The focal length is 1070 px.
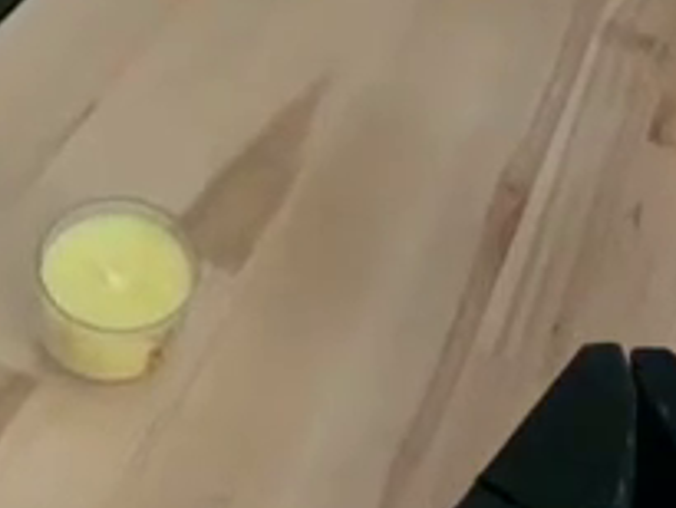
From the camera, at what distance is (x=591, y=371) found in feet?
0.314

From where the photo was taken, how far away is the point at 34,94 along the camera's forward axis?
449 mm

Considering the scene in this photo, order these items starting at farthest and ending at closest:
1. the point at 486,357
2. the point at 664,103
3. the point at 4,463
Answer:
the point at 664,103, the point at 486,357, the point at 4,463

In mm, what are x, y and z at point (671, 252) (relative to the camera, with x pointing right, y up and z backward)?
(157, 0, -485)

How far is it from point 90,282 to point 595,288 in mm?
214

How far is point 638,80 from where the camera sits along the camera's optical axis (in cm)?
54.1

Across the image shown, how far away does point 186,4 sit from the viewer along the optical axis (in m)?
0.493

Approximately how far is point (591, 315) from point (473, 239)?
2.41 inches

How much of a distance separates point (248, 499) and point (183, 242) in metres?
0.091

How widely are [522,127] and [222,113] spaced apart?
140 millimetres

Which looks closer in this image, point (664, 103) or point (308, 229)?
point (308, 229)

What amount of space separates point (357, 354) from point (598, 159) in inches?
6.57

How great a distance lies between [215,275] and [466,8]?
0.206 meters

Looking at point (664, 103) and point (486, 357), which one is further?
point (664, 103)

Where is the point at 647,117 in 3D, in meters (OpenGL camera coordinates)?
(0.159, 0.070, -0.527)

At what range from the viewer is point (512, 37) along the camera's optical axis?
1.750 feet

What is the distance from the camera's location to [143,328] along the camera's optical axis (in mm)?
364

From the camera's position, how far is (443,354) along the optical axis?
16.88 inches

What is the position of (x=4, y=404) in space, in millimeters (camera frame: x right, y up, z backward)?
(-107, -49, -382)

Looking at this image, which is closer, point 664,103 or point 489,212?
point 489,212

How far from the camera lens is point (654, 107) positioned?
533mm

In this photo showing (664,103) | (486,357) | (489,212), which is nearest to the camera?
(486,357)

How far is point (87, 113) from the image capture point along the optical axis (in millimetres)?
450
